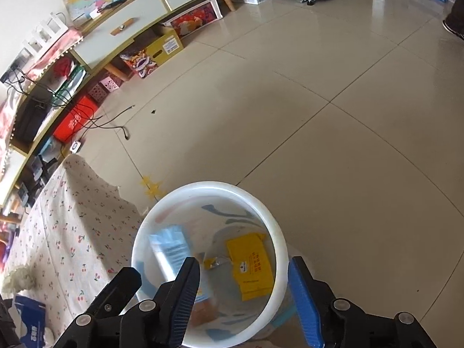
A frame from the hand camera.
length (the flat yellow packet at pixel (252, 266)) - 4.3 inches
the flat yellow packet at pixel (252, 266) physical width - 2.5 inches
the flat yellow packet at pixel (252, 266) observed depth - 14.1 inches
